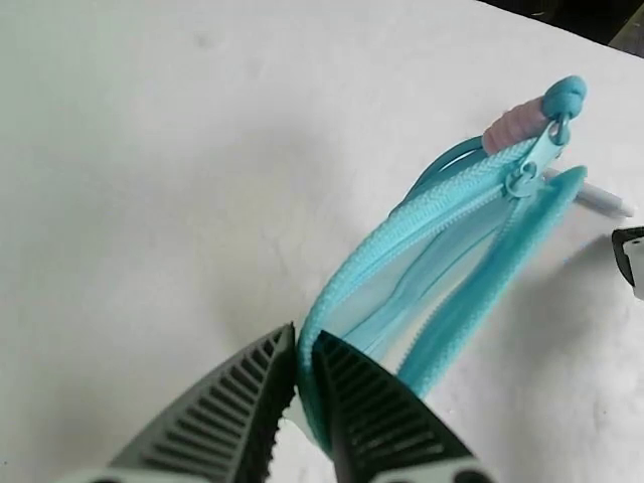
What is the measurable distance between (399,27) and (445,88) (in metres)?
0.071

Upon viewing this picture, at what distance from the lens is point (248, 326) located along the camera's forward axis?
0.321 m

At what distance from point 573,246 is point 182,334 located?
0.973 feet

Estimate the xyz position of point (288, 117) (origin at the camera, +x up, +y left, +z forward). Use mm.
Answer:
(104, 28, 374)

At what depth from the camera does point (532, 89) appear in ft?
1.276

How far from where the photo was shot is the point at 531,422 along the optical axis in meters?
0.309

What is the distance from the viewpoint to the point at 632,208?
0.359 metres

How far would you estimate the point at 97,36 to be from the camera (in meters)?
0.391

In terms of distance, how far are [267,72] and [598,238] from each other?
0.296m

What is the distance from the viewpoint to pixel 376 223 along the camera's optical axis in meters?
0.348

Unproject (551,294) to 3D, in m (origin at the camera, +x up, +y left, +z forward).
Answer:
(-0.037, -0.169, 0.336)

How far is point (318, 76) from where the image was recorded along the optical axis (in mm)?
386

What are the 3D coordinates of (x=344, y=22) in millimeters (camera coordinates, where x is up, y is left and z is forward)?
(196, -20, 404)

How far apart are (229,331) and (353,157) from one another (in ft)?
0.542

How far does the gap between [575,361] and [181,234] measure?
298 mm

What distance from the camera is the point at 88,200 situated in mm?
346

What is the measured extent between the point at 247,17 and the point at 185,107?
0.103m

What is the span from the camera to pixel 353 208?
35.1 cm

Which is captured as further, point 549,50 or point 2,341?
point 549,50

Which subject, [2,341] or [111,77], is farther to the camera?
[111,77]

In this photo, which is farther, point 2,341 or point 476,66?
point 476,66
